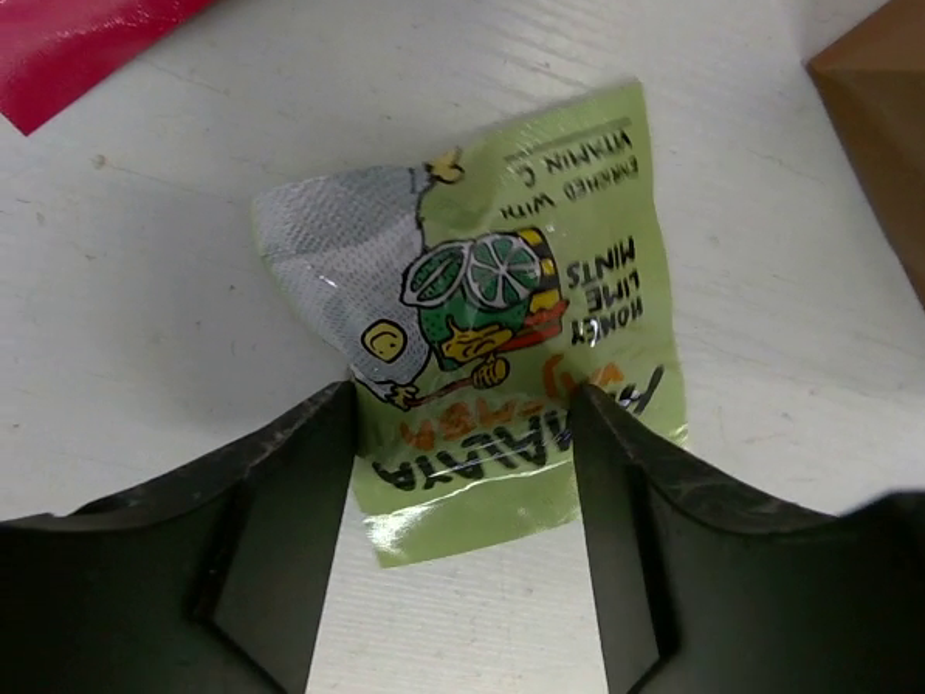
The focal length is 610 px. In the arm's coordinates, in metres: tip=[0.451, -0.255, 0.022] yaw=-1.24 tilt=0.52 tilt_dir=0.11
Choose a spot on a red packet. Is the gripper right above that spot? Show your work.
Red packet: at (93, 13)
Going straight down, the gripper lands at: (462, 396)
Error right in the image ≈ -0.068 m
Error up in the image ≈ 0.083 m
Image right, in the arm's axes = (cos(yaw), sin(yaw)) = (cos(-1.24), sin(-1.24)) = (0.325, -0.946)
Image up, in the arm's axes = (-sin(yaw), cos(yaw)) = (0.946, 0.325)
Move = error right × image right + error up × image up = -0.068 × (0.325, -0.946) + 0.083 × (0.946, 0.325) = (0.056, 0.091) m
New position = tip + move = (0.451, -0.255) + (0.056, 0.091) = (0.507, -0.164) m
Length of the move = √(0.056² + 0.091²) = 0.107 m
Lined up (within 0.02 m)? 0.107 ≥ 0.02, so no
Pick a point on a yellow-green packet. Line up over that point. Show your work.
Yellow-green packet: at (496, 338)
Going straight down, the gripper lands at: (462, 396)
Error right in the image ≈ 0.006 m
Error up in the image ≈ 0.020 m
Image right, in the arm's axes = (cos(yaw), sin(yaw)) = (cos(-1.24), sin(-1.24)) = (0.325, -0.946)
Image up, in the arm's axes = (-sin(yaw), cos(yaw)) = (0.946, 0.325)
Move = error right × image right + error up × image up = 0.006 × (0.325, -0.946) + 0.020 × (0.946, 0.325) = (0.021, 0.001) m
New position = tip + move = (0.451, -0.255) + (0.021, 0.001) = (0.472, -0.254) m
Length of the move = √(0.021² + 0.001²) = 0.021 m
Lined up before the move (within 0.02 m)? 0.021 ≥ 0.02, so no
